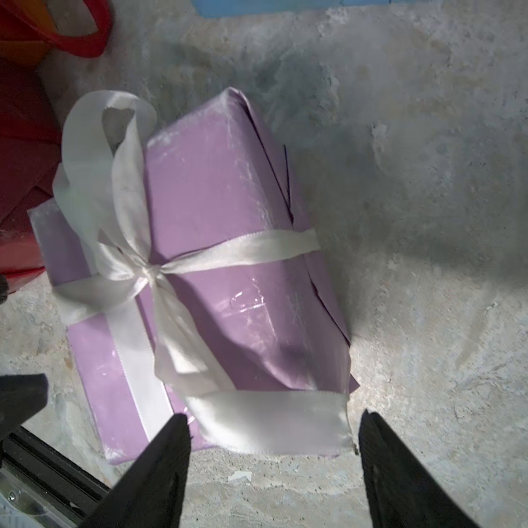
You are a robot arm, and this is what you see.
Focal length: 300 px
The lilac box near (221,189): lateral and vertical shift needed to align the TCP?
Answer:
Left 0.020 m and up 0.058 m
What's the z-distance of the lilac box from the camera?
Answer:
0.120 m
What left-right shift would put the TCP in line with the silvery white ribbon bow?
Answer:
Right 0.009 m
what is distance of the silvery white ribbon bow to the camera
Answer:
0.114 m
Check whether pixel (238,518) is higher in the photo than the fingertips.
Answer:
No
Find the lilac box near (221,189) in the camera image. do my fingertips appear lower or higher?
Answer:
Lower
